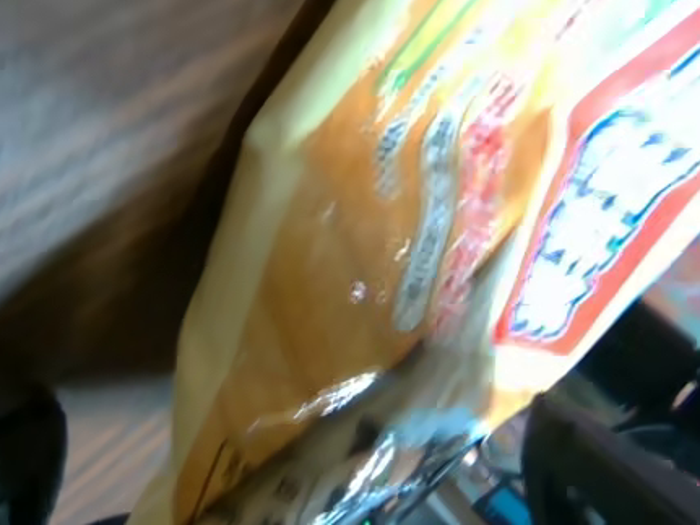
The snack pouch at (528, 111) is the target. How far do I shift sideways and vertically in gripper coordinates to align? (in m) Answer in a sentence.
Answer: To line the gripper up with the snack pouch at (528, 111) in its own frame, it should move 0.040 metres right and 0.053 metres up.
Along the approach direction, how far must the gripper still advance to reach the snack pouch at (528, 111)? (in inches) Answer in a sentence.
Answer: To be level with the snack pouch at (528, 111), the gripper must still advance 0.5 inches.
